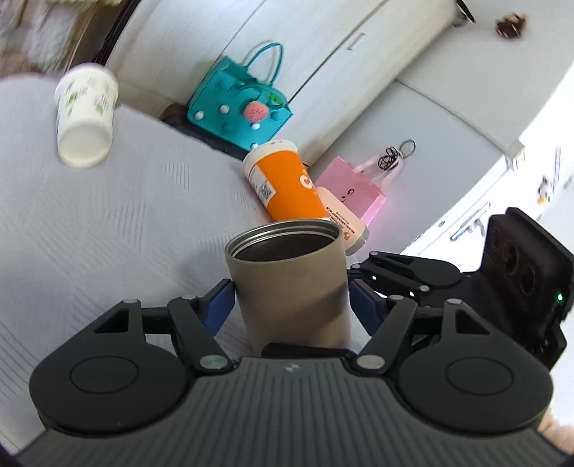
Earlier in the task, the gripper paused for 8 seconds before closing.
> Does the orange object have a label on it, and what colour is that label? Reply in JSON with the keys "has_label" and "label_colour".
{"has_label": true, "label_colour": "white"}
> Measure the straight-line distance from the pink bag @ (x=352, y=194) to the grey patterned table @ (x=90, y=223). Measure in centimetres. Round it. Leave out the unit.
96
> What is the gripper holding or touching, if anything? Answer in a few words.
A tan metallic cup-like container
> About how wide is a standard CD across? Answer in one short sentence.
A standard CD is about 12 centimetres across.
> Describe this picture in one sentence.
A black gripper is around a metallic cup-like container above a light grey surface, with a white container, an orange and white container, a teal bag and a pink bag further back.
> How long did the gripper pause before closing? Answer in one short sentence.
It paused for 8 seconds.
